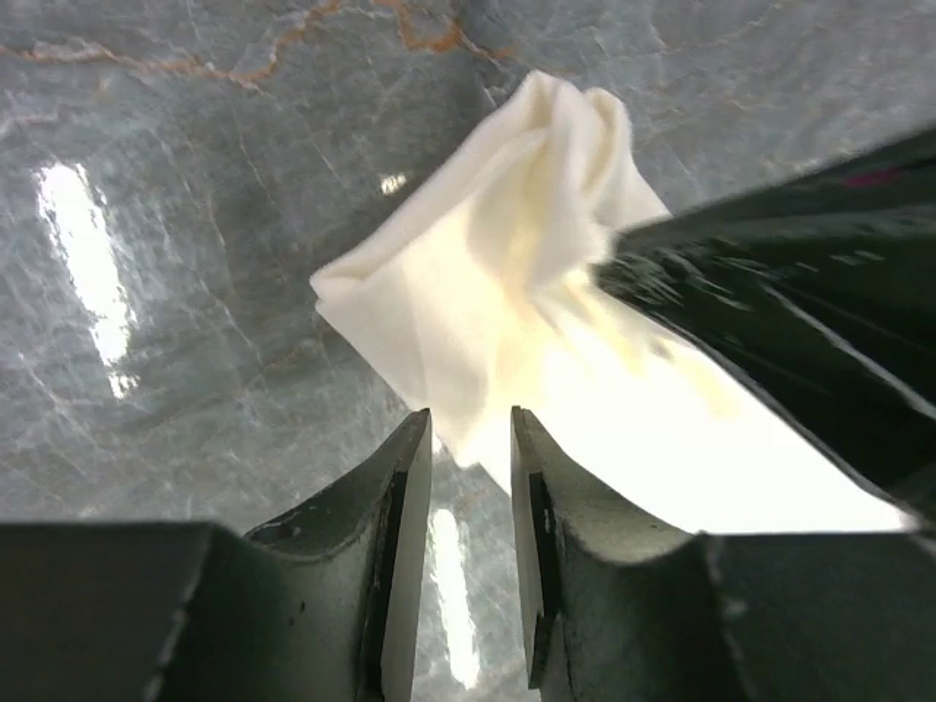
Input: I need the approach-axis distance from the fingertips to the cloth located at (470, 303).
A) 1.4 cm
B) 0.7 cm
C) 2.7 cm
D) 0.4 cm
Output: C
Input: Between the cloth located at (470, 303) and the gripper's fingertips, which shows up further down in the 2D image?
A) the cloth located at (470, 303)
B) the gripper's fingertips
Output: B
